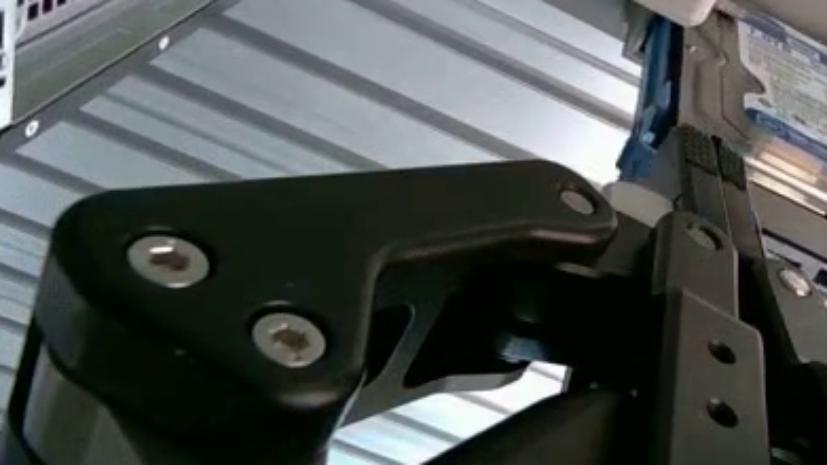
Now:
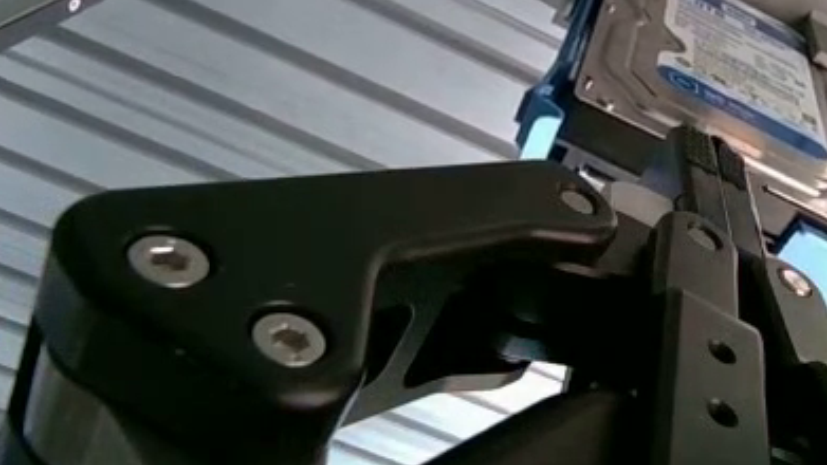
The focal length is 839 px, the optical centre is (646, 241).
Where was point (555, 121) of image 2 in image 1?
hidden
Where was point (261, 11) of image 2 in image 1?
[325, 40]
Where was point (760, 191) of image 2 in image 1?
out of view
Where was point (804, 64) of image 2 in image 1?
out of view
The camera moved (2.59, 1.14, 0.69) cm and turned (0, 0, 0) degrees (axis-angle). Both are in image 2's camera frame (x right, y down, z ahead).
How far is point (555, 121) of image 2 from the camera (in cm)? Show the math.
Same point in image 1: hidden, so can't triangulate
Depth by eye ≈ 20.2 cm
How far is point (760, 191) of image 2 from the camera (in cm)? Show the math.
Same point in image 1: out of view, so can't triangulate
Depth by eye ≈ 21.9 cm
